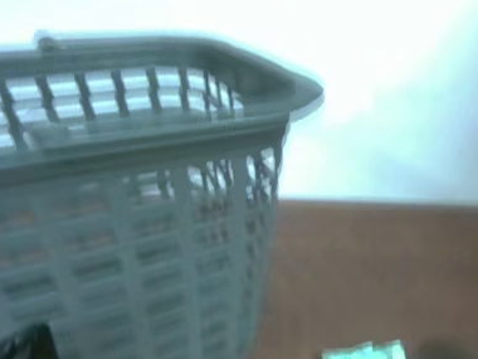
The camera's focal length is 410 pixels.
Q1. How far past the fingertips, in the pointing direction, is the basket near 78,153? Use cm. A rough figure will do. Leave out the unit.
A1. 10

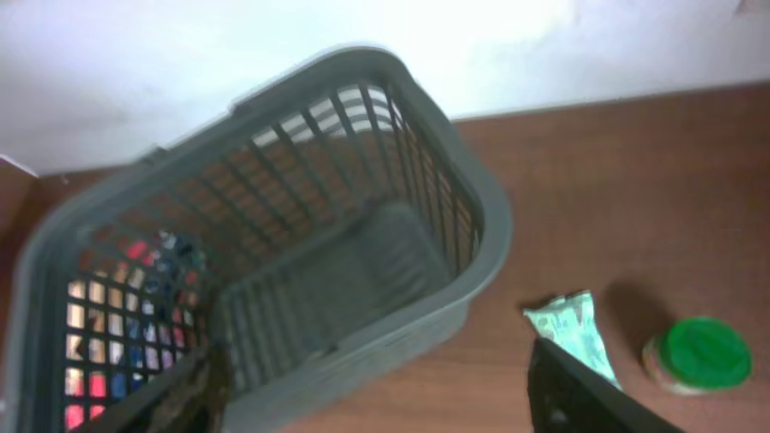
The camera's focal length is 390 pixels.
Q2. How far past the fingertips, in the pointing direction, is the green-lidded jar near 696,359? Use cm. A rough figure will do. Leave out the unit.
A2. 21

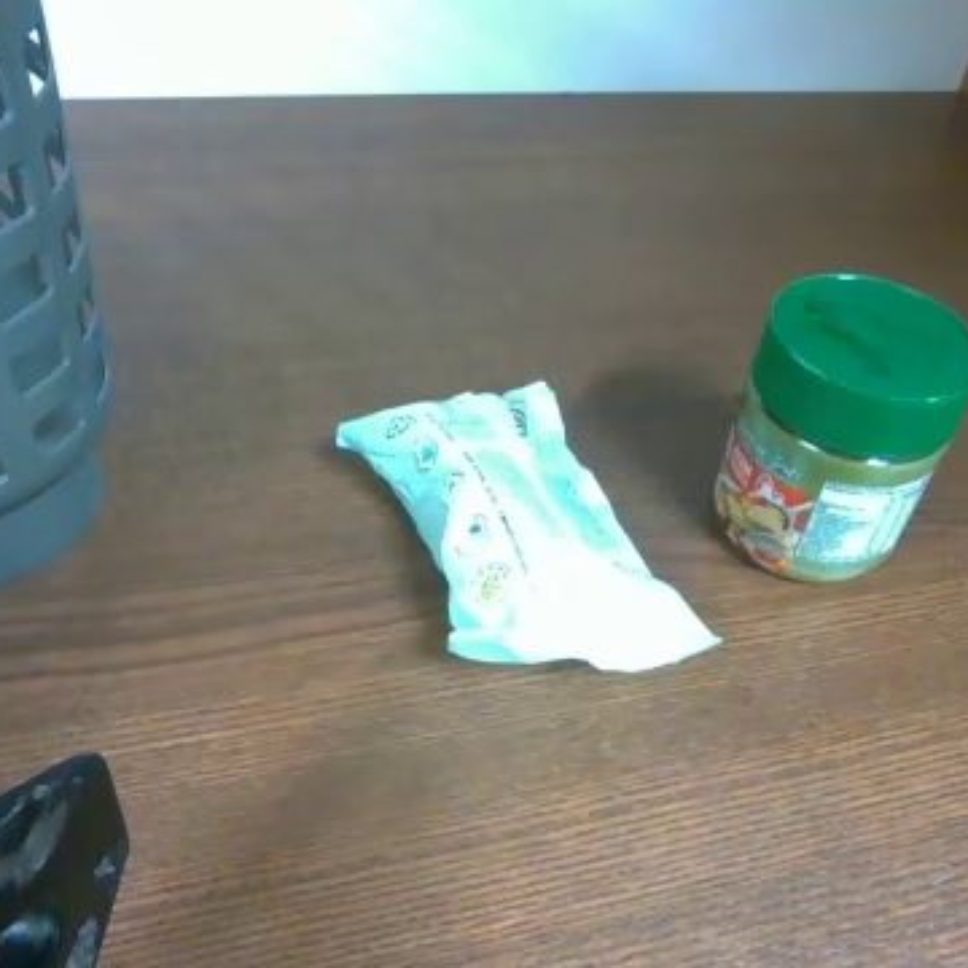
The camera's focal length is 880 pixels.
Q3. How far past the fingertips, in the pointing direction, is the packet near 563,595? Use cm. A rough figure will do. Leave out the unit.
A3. 14

